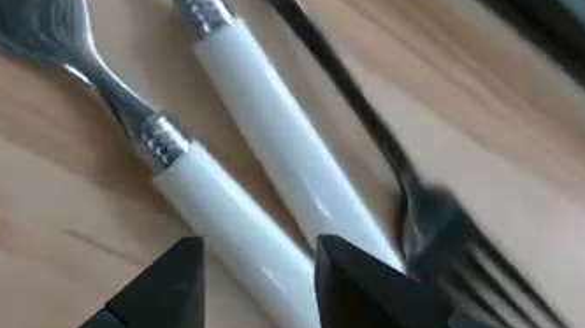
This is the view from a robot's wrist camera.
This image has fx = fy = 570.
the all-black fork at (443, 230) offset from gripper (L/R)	55 mm to the right
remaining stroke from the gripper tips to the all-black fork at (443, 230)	47 mm
